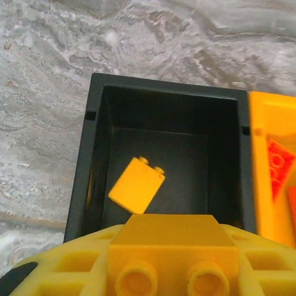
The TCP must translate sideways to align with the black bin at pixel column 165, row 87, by 5 millimeters left.
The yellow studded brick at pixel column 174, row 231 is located 32 millimeters from the end effector's fingertips.
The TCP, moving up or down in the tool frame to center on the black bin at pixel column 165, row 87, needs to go 35 millimeters up.
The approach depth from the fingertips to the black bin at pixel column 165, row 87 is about 113 millimeters.
